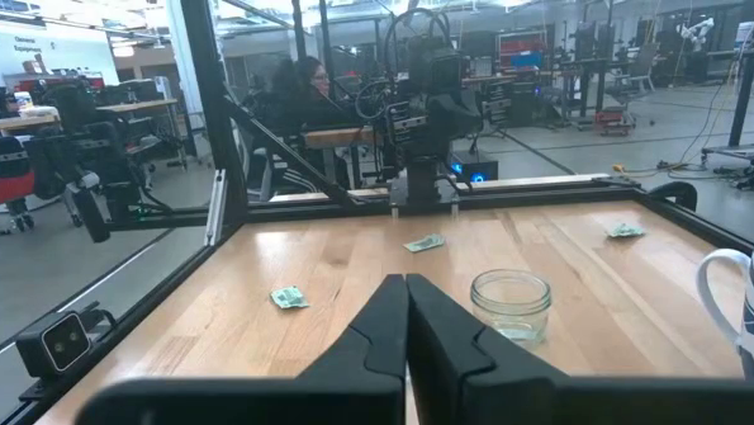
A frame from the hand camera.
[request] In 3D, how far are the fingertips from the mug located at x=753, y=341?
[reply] ~0.324 metres
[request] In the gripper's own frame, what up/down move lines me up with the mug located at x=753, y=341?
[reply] 0.122 metres down
